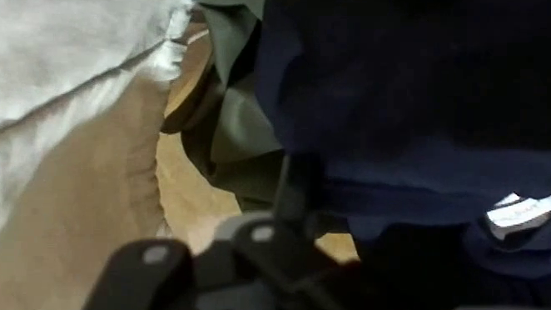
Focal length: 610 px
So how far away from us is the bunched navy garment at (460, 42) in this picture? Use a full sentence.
The range from the camera to the bunched navy garment at (460, 42) is 14.7 cm.

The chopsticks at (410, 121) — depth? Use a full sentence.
This photo doesn't show any chopsticks.

